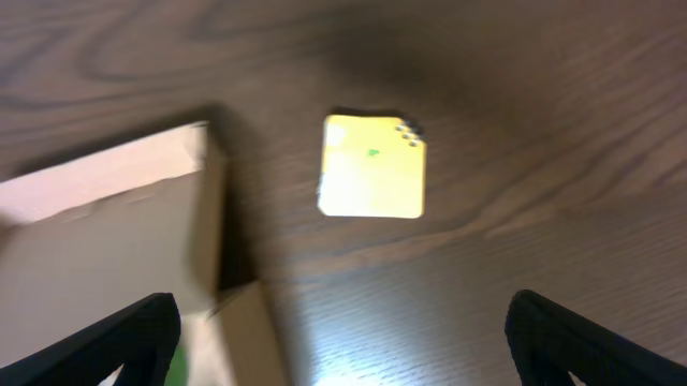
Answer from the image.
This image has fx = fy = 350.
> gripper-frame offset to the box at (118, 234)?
left 16.7 centimeters, down 6.5 centimeters, forward 14.9 centimeters
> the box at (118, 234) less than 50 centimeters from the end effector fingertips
yes
